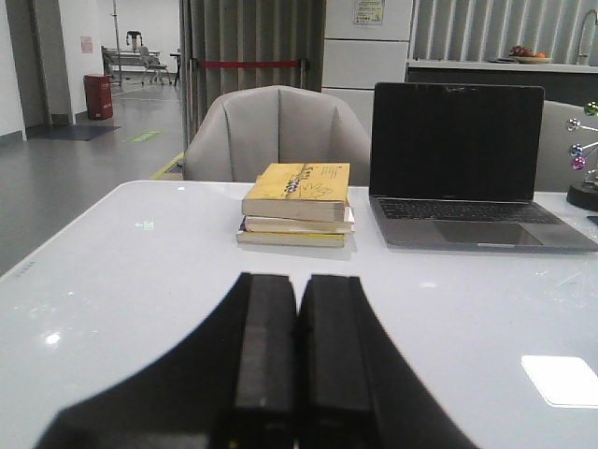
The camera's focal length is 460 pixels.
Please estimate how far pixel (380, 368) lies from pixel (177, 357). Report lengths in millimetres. 35 millimetres
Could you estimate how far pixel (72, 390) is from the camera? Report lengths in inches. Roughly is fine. 15 inches
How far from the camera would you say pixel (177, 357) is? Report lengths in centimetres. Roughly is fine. 8 centimetres
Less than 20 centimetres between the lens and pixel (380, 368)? yep
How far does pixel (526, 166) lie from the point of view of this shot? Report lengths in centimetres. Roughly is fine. 83 centimetres
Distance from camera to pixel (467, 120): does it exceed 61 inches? nope
